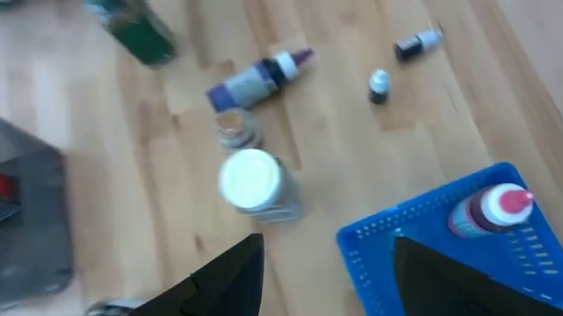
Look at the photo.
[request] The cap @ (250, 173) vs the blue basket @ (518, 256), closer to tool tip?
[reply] The cap
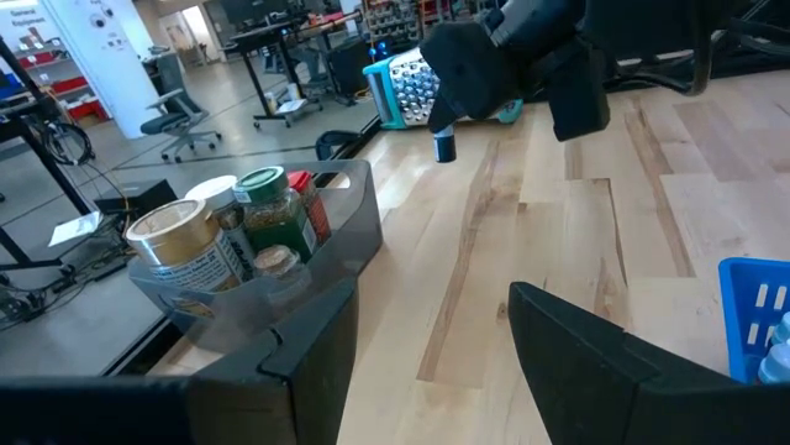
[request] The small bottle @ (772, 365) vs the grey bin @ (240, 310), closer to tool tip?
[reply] The small bottle
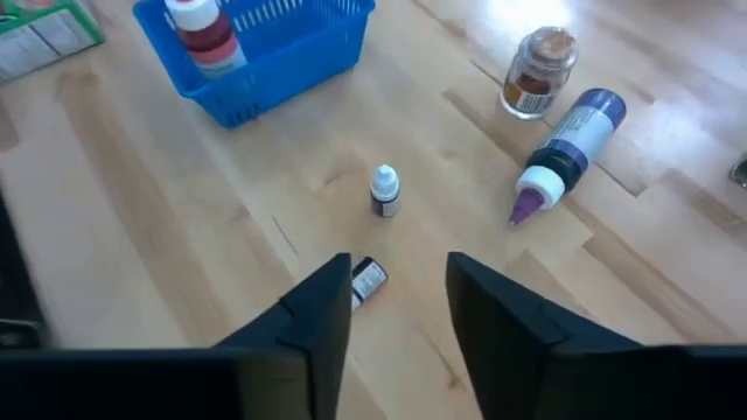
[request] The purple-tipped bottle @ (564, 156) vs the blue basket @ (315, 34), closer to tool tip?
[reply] The purple-tipped bottle
